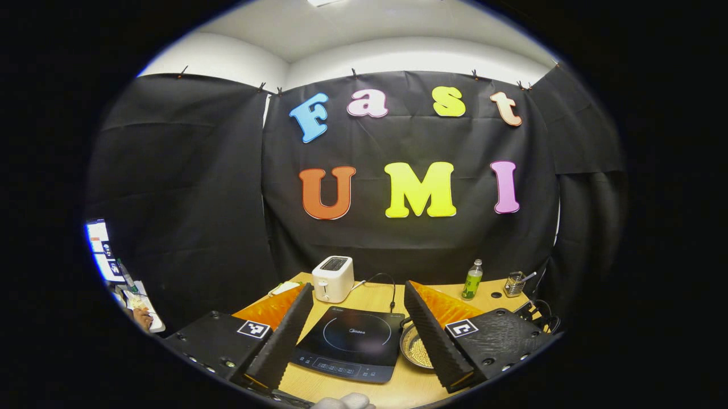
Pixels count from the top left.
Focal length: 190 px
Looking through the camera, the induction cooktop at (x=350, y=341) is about 37.3 cm away.
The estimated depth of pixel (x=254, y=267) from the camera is 85.7 cm.
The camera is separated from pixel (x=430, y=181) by 82.7 cm.
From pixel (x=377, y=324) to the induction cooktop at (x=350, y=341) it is 11.9 cm.
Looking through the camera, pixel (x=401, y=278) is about 86.5 cm away.
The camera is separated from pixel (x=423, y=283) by 84.4 cm.
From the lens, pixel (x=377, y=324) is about 45.8 cm away.
